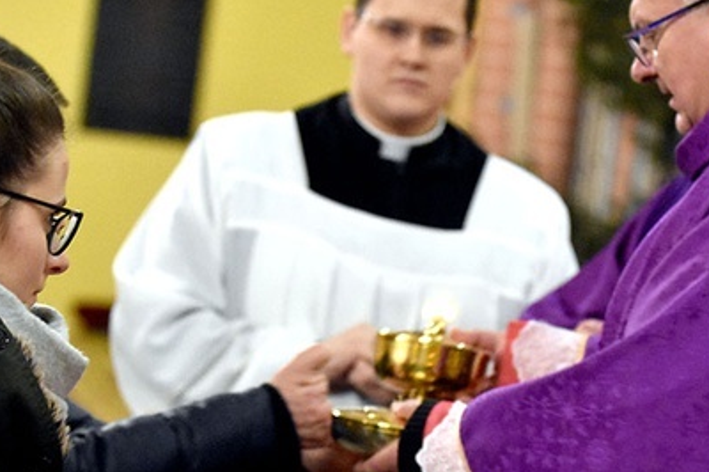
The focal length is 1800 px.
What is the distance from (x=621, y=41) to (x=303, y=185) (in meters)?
2.91

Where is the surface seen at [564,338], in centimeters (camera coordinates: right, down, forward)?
(38, 19, 327)

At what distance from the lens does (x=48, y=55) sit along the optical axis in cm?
1031

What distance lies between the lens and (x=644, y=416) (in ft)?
8.19

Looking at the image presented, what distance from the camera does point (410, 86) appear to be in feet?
13.3

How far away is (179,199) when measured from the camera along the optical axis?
3.94 m

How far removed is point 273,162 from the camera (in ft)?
13.3

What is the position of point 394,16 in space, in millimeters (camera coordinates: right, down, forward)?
(89, -488, 4019)

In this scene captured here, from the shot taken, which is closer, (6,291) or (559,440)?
(6,291)

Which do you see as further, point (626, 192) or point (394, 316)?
point (626, 192)

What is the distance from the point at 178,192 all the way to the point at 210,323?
33cm

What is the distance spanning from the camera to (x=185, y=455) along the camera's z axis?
2825 millimetres

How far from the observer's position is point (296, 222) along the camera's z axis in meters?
3.97

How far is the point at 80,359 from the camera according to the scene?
2039mm

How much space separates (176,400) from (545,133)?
381 centimetres

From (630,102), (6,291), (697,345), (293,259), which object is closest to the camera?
(6,291)

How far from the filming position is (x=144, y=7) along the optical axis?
1028 centimetres

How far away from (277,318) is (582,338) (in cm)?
85

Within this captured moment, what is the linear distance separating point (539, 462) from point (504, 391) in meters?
0.12

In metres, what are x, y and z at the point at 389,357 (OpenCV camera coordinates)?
(0.06, 0.22, 3.18)

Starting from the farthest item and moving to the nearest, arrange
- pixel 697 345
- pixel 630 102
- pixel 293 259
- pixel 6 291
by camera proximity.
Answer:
1. pixel 630 102
2. pixel 293 259
3. pixel 697 345
4. pixel 6 291

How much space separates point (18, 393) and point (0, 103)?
0.33 meters

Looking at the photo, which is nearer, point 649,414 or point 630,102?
point 649,414
